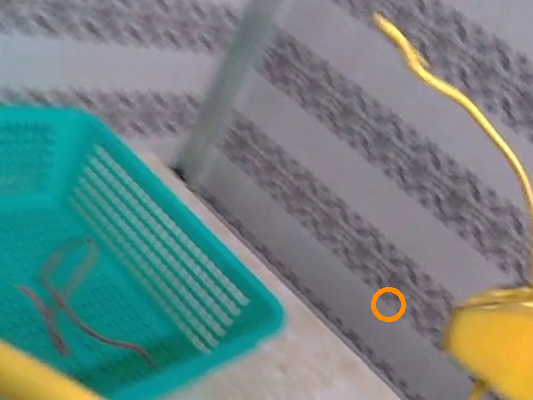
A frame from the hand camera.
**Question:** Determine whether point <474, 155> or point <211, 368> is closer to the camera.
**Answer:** point <211, 368>

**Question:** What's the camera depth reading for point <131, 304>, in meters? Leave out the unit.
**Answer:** 0.639

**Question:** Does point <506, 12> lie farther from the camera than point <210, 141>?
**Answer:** No

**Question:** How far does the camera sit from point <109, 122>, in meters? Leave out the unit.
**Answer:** 0.816

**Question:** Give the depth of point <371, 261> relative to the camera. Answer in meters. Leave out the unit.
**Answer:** 0.807

